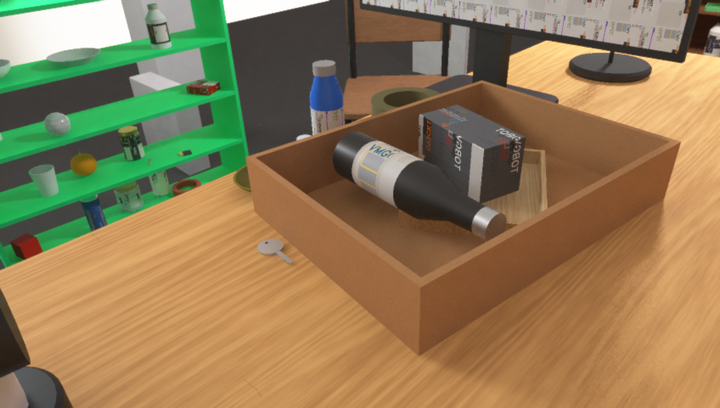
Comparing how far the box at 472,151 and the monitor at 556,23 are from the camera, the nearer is the box.
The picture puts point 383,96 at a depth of 33.5 inches.
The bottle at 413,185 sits 21.6 inches from the camera.
